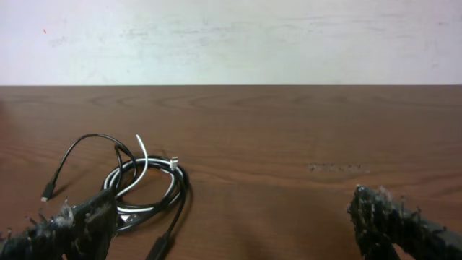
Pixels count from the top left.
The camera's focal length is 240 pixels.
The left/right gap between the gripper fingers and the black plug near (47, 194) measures 262mm left.
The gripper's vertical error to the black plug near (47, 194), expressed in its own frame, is 153mm down.
